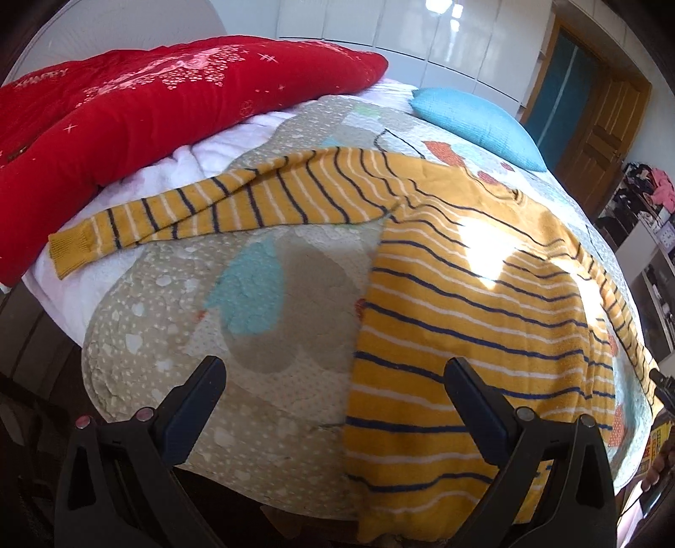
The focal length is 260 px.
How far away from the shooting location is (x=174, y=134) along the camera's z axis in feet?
0.896

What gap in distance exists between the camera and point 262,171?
269mm

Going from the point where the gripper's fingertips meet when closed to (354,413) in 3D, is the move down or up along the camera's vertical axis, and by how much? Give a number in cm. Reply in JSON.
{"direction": "down", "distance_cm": 3.8}

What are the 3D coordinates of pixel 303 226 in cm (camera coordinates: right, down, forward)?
(-2.8, -4.8, 22.4)

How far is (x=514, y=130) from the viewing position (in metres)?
0.468

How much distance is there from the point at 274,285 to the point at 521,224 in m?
0.356

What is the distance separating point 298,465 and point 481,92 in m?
2.372

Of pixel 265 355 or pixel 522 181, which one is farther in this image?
pixel 522 181

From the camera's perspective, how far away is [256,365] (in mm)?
137

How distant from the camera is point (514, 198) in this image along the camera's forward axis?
34.9cm

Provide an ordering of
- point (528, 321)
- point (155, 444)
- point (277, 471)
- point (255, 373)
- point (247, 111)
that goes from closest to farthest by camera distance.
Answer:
1. point (155, 444)
2. point (277, 471)
3. point (255, 373)
4. point (528, 321)
5. point (247, 111)

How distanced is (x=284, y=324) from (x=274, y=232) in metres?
0.090

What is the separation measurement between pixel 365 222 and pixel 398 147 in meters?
0.257

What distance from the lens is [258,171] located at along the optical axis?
26.7 cm

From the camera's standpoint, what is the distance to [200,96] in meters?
0.270

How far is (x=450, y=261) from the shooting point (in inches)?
8.73

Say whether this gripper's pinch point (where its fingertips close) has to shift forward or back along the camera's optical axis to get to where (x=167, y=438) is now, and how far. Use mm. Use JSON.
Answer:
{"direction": "back", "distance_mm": 77}

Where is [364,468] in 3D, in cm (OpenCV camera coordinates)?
(1.6, 9.8, 11.0)

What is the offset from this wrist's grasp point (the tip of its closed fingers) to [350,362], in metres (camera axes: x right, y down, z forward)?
(0.010, 0.013, 0.019)

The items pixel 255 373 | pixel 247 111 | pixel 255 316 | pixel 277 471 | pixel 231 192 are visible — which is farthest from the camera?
pixel 247 111

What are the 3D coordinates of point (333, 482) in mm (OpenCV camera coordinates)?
(-1, 106, 108)

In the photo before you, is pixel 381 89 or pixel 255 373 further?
pixel 381 89

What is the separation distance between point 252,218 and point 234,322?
109mm

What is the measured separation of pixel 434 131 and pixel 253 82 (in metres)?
0.404

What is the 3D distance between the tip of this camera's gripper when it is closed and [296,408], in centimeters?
3.9

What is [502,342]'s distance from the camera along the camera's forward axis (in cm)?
17.4

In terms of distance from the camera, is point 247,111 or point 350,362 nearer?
point 350,362
